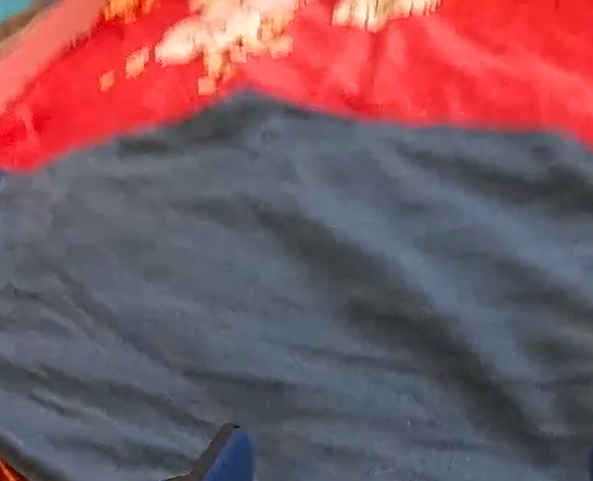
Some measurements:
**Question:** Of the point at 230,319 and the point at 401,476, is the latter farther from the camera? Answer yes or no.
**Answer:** no

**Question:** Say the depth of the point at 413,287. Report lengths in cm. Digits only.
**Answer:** 17

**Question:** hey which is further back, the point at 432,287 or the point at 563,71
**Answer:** point at 563,71

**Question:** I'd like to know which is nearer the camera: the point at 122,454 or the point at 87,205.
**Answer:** point at 122,454

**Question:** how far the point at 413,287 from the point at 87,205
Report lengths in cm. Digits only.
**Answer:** 19

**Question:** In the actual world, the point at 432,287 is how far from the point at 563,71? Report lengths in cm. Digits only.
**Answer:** 21

